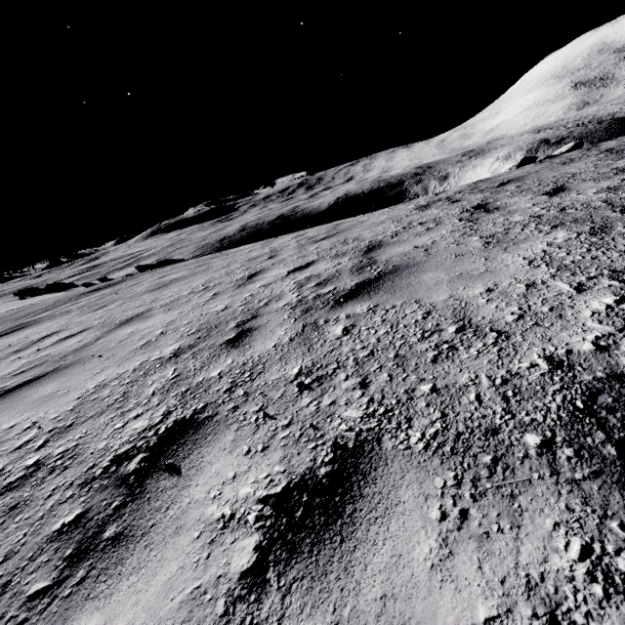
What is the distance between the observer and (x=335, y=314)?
287cm

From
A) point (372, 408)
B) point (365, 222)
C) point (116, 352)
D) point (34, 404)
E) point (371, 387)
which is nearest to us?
point (372, 408)

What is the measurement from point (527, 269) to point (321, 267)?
2.70 m

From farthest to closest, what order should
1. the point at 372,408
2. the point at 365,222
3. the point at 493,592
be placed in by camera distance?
the point at 365,222 > the point at 372,408 > the point at 493,592

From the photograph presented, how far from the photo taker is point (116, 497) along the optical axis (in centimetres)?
156

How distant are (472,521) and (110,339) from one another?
4.76 meters

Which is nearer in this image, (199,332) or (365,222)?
(199,332)

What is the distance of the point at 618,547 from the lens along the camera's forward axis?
85 cm

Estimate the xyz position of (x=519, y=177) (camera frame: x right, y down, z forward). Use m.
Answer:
(4.76, -3.11, 7.20)

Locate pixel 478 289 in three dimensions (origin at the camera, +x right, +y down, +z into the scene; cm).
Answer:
(133, -18, 251)

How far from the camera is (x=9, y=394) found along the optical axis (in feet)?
11.4

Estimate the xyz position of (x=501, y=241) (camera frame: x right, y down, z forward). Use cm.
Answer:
(206, -77, 340)

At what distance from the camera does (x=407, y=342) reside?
2098mm

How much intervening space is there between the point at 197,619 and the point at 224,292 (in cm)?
438

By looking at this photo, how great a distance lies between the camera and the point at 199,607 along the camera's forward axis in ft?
3.31

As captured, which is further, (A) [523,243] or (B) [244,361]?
(A) [523,243]

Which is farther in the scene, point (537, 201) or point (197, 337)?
point (537, 201)

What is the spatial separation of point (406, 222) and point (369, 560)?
19.4ft

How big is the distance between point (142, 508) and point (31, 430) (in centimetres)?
180

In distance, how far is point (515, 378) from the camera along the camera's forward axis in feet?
5.00

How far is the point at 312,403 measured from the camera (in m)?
1.79

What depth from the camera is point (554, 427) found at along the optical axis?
4.04 ft

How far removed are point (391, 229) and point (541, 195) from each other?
2.33 metres
